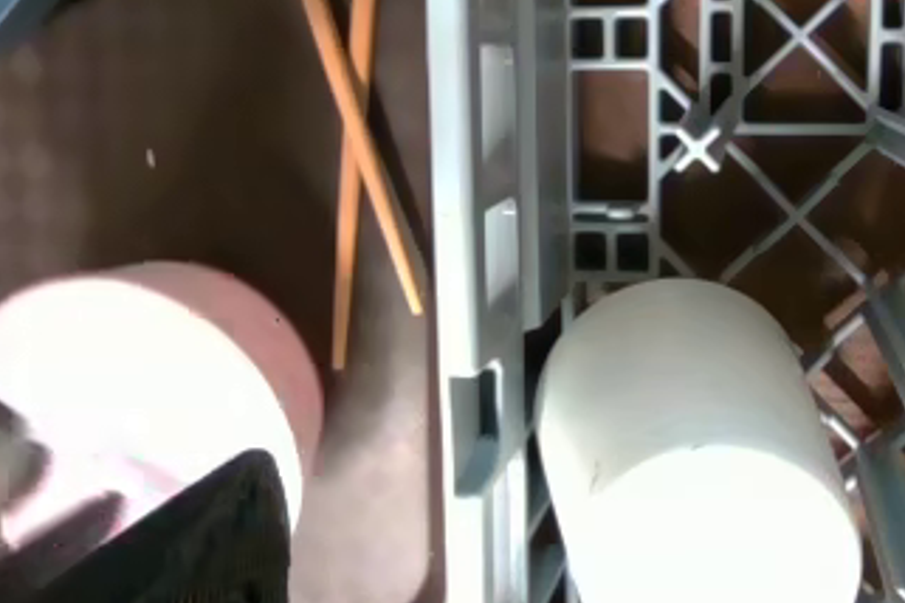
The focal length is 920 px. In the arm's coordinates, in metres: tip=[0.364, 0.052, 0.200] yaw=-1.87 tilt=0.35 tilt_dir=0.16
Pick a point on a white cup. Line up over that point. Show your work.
White cup: pixel (692, 471)
Spot straight below the gripper: (692, 230)
Offset right in the image ≈ 0.007 m
Offset up in the image ≈ -0.030 m
Image right, in the arm's axes = (cos(yaw), sin(yaw)) = (cos(-1.87), sin(-1.87)) = (-0.295, -0.956)
Image up, in the arm's axes = (-sin(yaw), cos(yaw)) = (0.956, -0.295)
Move = offset right × image right + offset up × image up = 0.007 × (-0.295, -0.956) + (-0.030) × (0.956, -0.295) = (-0.031, 0.002) m
Goal = tip + move = (0.364, 0.052) + (-0.031, 0.002) = (0.333, 0.054) m
Length of the move = √((-0.031)² + 0.002²) = 0.031 m
Lined up to begin with (within 0.02 m)? 0.031 ≥ 0.02, so no
